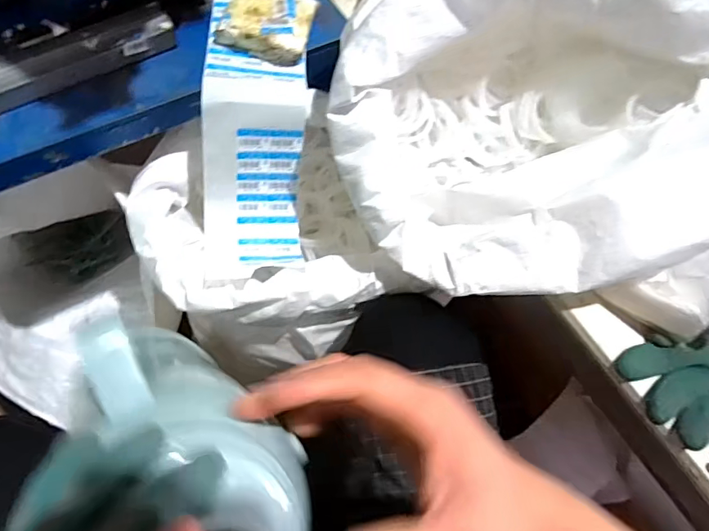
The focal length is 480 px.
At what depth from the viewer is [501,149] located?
0.572m

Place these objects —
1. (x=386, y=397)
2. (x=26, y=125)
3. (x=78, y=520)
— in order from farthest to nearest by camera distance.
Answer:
1. (x=26, y=125)
2. (x=386, y=397)
3. (x=78, y=520)

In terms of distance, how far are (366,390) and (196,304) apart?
1.010ft

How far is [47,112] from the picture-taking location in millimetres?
439

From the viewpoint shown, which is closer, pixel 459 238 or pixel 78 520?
pixel 78 520

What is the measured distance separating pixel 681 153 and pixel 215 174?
447mm

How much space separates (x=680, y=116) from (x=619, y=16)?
10.7 centimetres

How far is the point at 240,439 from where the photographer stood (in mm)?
253

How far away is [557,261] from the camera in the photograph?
482 mm

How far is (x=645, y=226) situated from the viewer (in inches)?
18.40

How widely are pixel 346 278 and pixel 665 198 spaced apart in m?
0.295

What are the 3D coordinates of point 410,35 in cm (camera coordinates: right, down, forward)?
(5.0, -21.8, 44.9)

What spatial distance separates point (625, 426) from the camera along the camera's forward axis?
0.570m

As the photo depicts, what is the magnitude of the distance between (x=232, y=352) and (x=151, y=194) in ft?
0.764

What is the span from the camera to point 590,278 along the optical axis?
1.570ft

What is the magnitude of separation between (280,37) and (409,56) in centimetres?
15.0

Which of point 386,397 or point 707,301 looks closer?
point 386,397

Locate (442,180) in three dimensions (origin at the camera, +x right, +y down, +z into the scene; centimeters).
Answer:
(9.6, -10.0, 57.0)

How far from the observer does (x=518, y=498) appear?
0.852 feet

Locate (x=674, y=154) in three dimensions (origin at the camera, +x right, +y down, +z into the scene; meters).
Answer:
(0.276, -0.101, 0.471)

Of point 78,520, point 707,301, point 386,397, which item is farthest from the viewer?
point 707,301

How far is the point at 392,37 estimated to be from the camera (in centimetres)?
44.1
